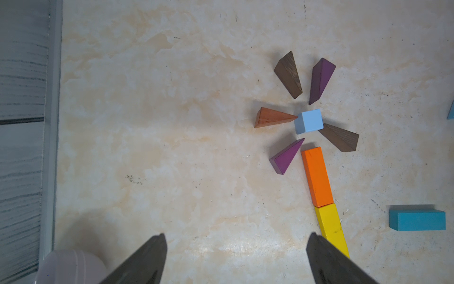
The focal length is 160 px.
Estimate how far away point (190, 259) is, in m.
0.251
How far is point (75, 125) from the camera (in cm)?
24.8
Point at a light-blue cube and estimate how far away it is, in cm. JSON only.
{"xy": [308, 122], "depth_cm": 24.2}
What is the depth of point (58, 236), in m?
0.241
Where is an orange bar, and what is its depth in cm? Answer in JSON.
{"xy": [312, 156], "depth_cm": 25.7}
